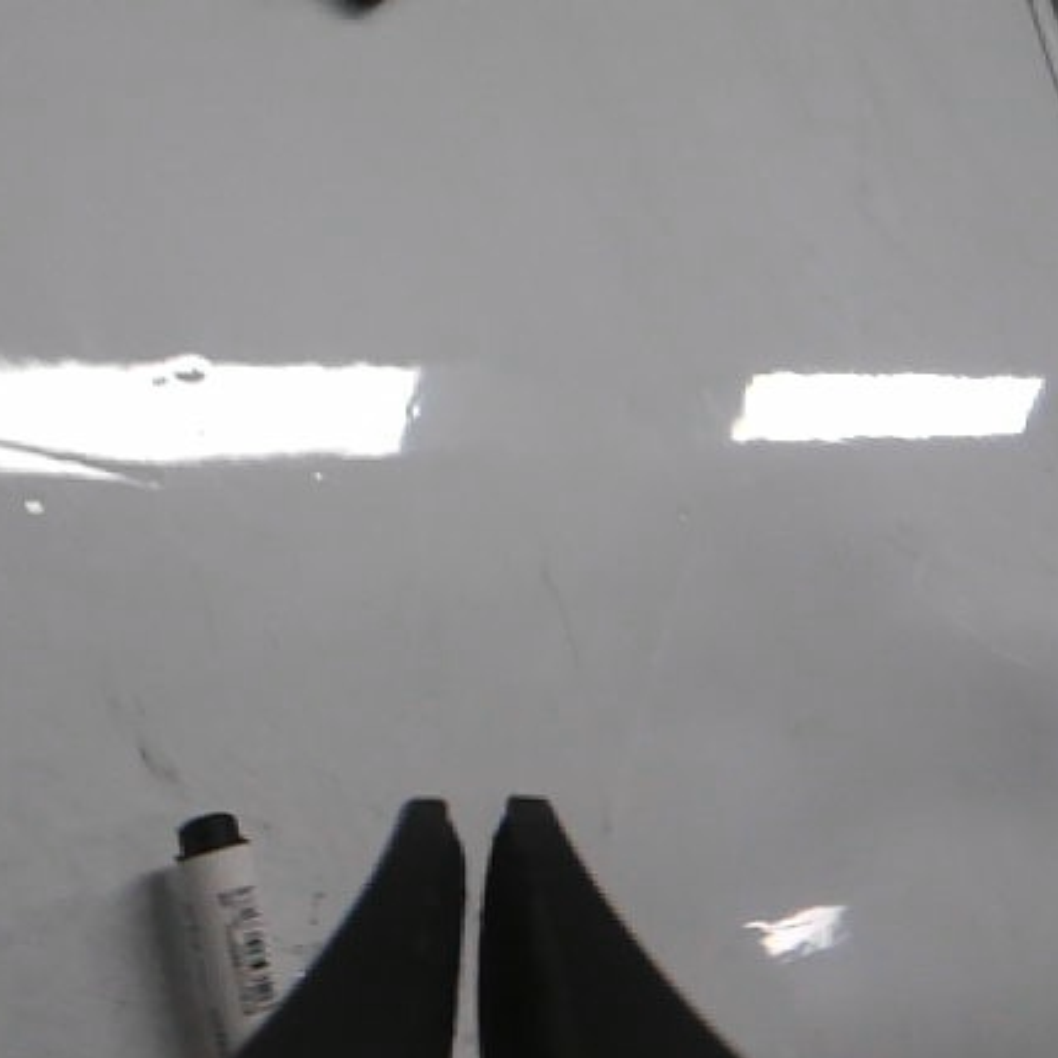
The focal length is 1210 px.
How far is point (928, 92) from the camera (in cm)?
54.6
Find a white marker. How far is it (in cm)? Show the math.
Location: (225, 928)
Edges: (189, 943), (267, 933)
Size in pixels = sqrt((267 - 189)^2 + (943 - 933)^2) = 79 px
True size ≈ 1.6 cm
Distance from the camera = focal length * true size / size in pixels = 1210 * 1.6 / 79 = 24.5 cm
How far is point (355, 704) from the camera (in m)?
0.315
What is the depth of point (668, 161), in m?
0.442
